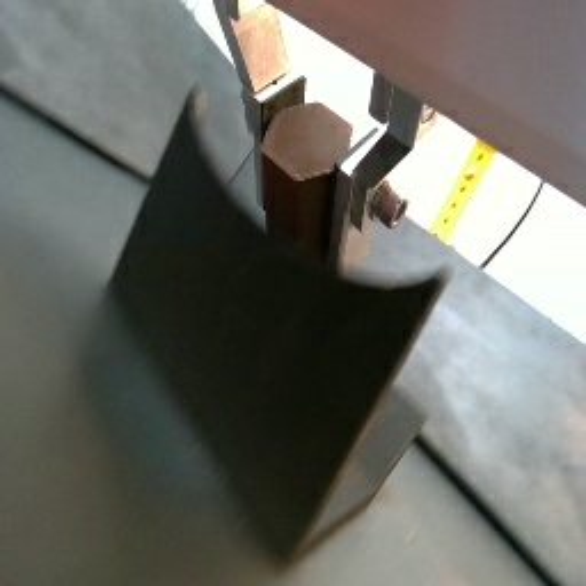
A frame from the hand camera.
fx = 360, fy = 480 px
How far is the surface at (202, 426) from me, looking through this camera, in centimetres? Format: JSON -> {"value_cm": 12.3}
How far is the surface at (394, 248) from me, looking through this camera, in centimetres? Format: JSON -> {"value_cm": 42.5}
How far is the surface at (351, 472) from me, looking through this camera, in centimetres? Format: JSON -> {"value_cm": 15.6}
